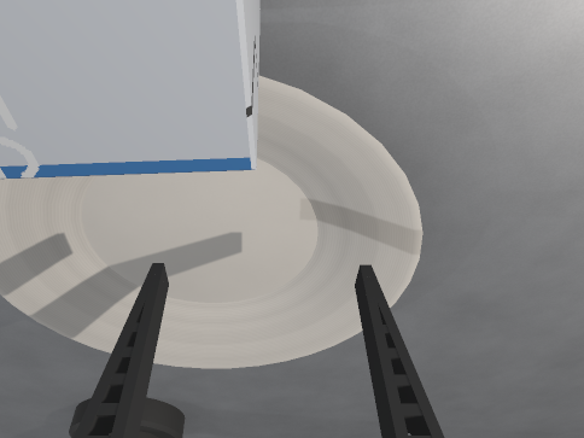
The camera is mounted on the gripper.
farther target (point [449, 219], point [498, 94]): Point [449, 219].
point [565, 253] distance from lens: 0.211 metres.
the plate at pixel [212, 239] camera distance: 0.186 metres.
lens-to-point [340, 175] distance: 0.151 metres.
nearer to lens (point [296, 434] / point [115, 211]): Point [115, 211].
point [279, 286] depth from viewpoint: 0.214 metres.
